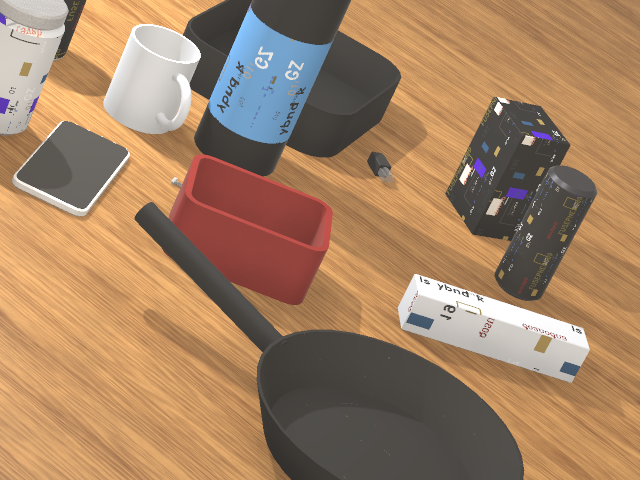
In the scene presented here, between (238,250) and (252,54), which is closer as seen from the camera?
(238,250)

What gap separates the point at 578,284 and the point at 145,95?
0.492 m

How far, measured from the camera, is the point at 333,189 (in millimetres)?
2210

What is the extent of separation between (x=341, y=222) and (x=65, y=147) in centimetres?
29.2

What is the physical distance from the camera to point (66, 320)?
1808mm

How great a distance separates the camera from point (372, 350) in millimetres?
1892

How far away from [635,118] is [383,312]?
78.5 centimetres

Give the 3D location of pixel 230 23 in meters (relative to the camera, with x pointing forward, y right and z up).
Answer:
(2.424, -0.100, 0.241)

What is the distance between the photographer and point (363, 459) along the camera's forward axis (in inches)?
70.97

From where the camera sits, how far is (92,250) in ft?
6.300

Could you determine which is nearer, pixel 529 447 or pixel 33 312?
pixel 33 312

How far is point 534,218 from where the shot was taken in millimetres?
2133

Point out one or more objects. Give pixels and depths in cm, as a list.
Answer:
- box (492,328): 202.7 cm
- bin (247,242): 195.0 cm

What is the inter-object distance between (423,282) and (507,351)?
10.4cm

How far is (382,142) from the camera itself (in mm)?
2353

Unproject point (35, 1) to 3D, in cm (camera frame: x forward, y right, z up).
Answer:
(198.6, -26.0, 21.8)

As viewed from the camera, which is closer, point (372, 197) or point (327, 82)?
point (372, 197)

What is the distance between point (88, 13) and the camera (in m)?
2.331
